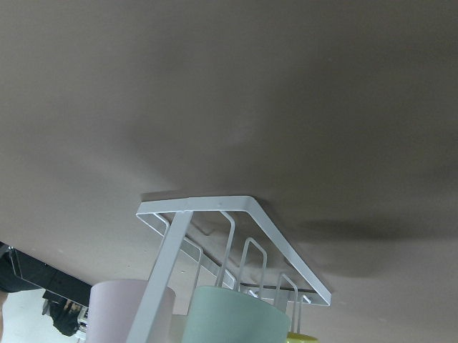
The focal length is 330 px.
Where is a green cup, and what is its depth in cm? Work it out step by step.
Pixel: (223, 316)
Endpoints: (188, 314), (285, 314)
Apparent size = 285 - 188 = 97 px
Actual size ~ 6.8 cm
Depth = focal length * actual size / apparent size = 330 * 6.8 / 97 = 23.1 cm
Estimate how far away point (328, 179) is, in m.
0.225
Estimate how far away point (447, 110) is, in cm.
15.7
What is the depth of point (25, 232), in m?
0.574
